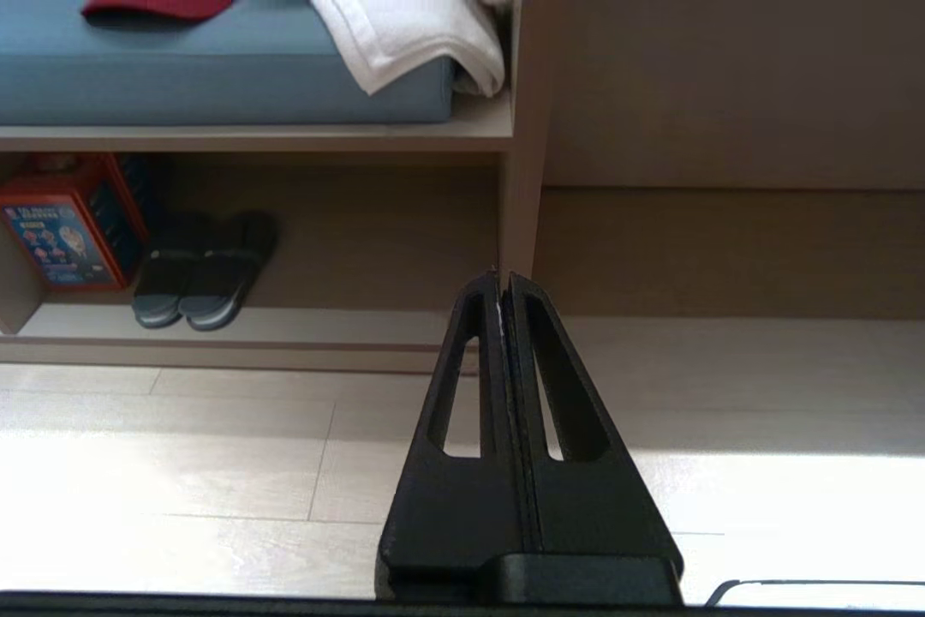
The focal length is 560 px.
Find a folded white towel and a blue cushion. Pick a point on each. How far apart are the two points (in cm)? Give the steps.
Folded white towel: at (408, 42), depth ~ 56.2 cm
Blue cushion: at (160, 78), depth ~ 60.2 cm
Difference in the image plane ~ 27.3 cm
Depth difference = 60.2 - 56.2 = 4.0 cm
Distance = sqrt(difference in the image plane**2 + depth difference**2) = sqrt(27.3**2 + 4.0**2) = 27.6 cm
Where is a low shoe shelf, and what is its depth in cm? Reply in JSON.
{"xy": [314, 331], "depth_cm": 89.5}
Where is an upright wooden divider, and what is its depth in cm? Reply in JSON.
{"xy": [521, 155], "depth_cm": 62.4}
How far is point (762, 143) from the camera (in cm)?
115.4
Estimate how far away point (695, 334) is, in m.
0.961
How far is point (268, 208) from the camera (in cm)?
110.6
